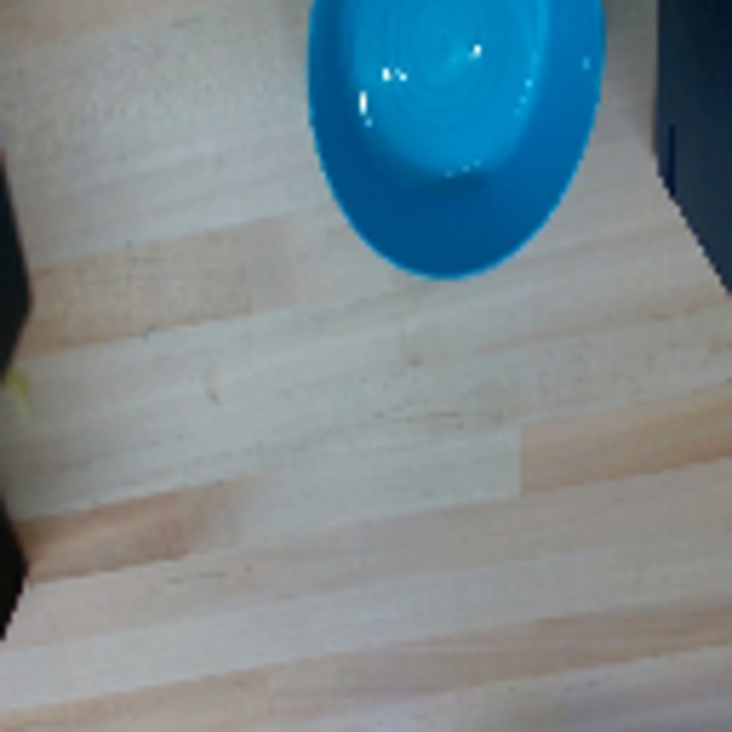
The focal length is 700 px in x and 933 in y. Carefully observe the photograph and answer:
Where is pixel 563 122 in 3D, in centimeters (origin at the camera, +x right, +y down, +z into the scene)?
(8.4, -7.7, 30.4)

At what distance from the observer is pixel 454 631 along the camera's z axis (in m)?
0.438

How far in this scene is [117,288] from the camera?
35.3 centimetres

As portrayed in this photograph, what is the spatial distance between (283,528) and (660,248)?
0.230 m

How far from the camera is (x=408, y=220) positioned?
12.52 inches

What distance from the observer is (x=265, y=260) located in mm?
347

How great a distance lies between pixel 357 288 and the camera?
35.2 cm

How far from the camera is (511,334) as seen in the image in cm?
36.1

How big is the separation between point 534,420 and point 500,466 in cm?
2.8

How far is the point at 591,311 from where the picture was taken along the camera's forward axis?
0.355m

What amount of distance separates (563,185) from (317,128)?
106 mm

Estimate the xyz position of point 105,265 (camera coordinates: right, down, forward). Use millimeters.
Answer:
(-128, -36, 348)

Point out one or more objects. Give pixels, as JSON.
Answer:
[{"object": "blue bowl", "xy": [460, 128]}]

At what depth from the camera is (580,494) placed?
0.399m

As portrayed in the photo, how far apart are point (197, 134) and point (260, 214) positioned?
0.128 ft
